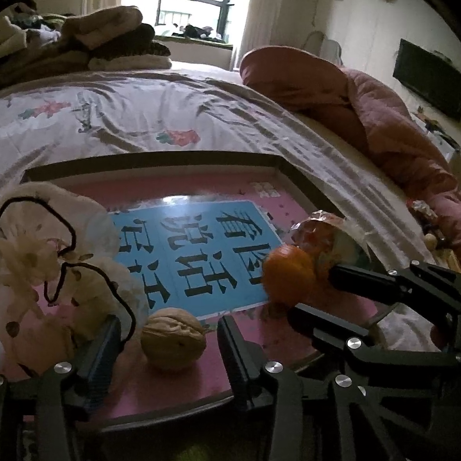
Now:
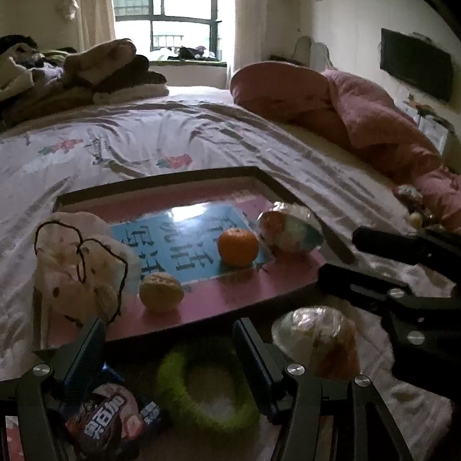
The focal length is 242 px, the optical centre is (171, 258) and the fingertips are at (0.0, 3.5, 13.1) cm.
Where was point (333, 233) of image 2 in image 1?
[374, 254]
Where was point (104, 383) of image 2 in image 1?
out of view
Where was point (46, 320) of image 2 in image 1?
out of view
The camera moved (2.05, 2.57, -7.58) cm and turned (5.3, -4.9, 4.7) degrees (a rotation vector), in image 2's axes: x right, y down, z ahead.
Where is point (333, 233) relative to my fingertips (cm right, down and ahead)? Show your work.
Match in image 1: (374, 254)
Lens distortion: too large to triangulate
Estimated depth ≈ 22.0 cm
Right of the camera ≈ 17.8 cm
Down from the camera ≈ -2.8 cm
Offset = (right, down, depth) − fingertips = (17.8, -2.8, 22.0) − (0.0, 3.5, 13.1) = (17.8, -6.3, 8.9) cm
If I closed now, would that point be between the fingertips? no
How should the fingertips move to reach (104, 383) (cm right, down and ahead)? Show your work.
Match in image 1: out of view, so can't triangulate
Estimated depth ≈ 13.1 cm
Right of the camera ≈ -4.1 cm
Down from the camera ≈ 7.7 cm
Offset = (right, down, depth) − fingertips = (-4.1, 7.7, 13.1) − (0.0, 3.5, 13.1) = (-4.1, 4.2, 0.0) cm
If I closed now, would that point be between the fingertips? no
